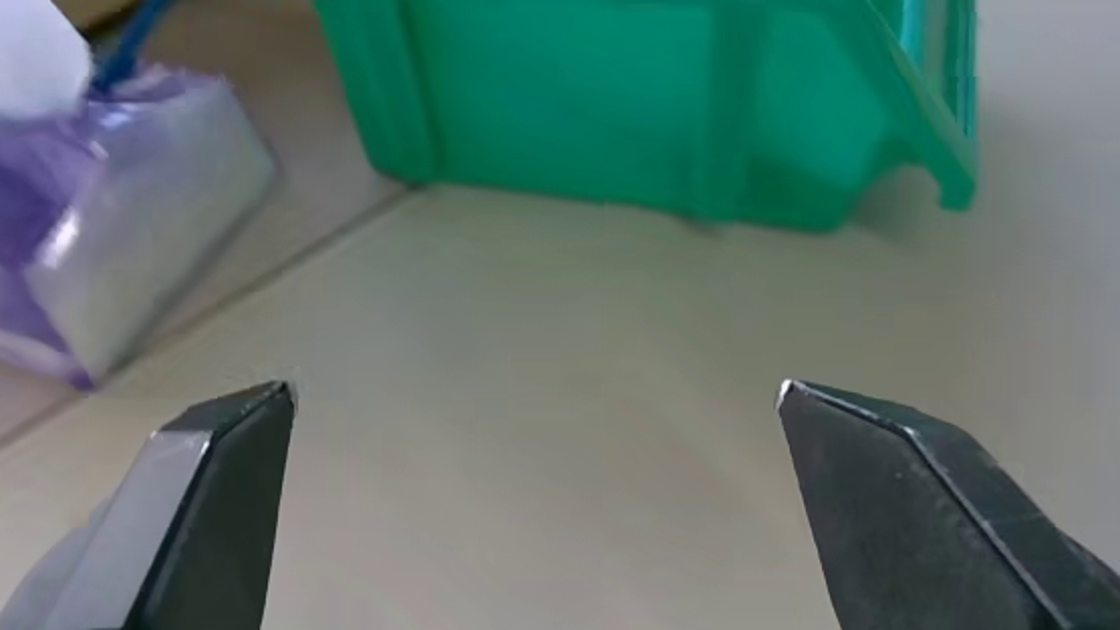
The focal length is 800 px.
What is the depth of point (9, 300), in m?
0.23
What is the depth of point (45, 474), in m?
0.22
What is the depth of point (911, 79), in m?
0.17
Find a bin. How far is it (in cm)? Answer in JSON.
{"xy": [750, 79], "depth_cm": 18.6}
